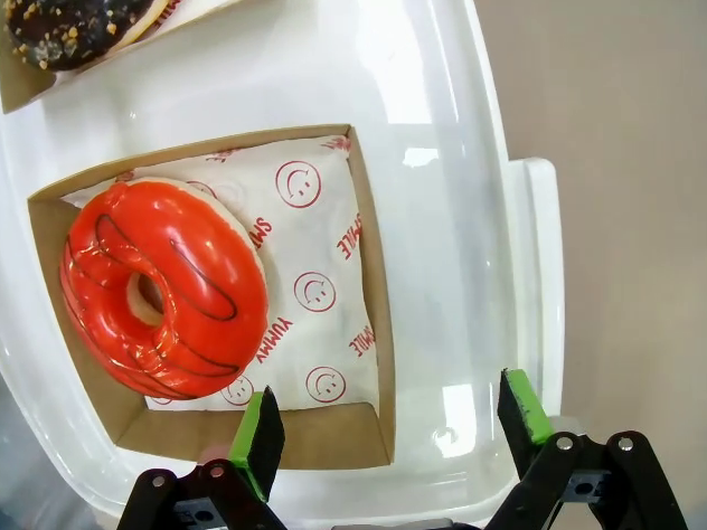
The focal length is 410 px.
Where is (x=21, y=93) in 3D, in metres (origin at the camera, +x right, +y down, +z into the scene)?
(-0.141, -0.075, 0.120)

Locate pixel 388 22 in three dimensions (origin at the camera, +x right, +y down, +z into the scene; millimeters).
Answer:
(14, -92, 136)

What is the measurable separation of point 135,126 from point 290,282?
93 millimetres

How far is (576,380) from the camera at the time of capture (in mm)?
188

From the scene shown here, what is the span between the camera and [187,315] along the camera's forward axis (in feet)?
0.45

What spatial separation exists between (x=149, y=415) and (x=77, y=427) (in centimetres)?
6.3

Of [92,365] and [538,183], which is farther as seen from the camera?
[92,365]

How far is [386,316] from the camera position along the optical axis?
159mm

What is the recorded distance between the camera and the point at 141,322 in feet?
0.50

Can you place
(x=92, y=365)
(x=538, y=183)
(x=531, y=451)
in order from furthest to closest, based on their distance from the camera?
(x=92, y=365) > (x=538, y=183) > (x=531, y=451)

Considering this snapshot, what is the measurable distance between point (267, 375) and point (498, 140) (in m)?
0.14

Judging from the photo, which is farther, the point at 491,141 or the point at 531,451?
the point at 491,141

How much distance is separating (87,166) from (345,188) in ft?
0.38

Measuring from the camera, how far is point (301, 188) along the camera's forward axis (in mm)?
151

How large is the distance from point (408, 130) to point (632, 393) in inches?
7.94

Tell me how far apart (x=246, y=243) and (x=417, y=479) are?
145 mm

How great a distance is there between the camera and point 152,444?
0.565ft

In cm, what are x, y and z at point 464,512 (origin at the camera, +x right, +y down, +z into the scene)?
(6.0, 13.2, 18.3)

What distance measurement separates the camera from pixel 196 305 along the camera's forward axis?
0.14 meters

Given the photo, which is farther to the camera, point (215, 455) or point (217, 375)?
point (217, 375)

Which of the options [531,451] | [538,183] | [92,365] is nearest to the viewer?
[531,451]

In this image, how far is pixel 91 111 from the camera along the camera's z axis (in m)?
0.14

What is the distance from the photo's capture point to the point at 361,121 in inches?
5.77
